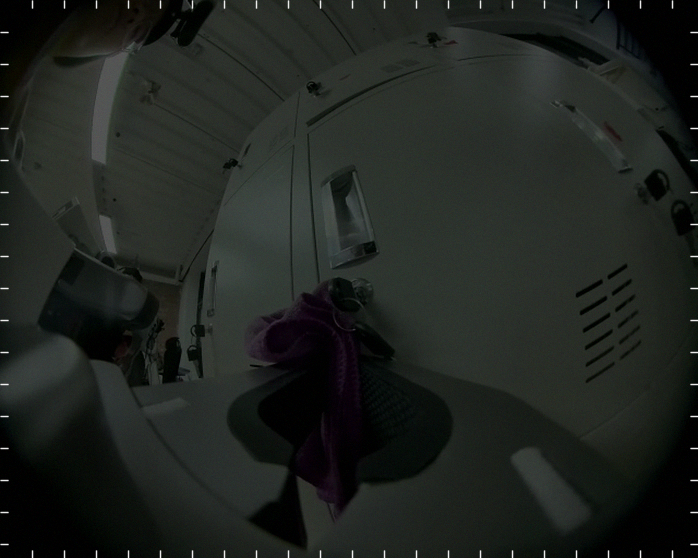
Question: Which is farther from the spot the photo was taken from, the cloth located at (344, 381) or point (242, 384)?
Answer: Probably the cloth located at (344, 381).

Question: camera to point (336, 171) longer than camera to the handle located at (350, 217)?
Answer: yes

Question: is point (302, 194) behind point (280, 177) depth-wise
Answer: no

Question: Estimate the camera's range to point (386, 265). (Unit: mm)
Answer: The depth is 115 millimetres.

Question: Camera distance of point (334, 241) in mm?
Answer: It's about 143 millimetres away.

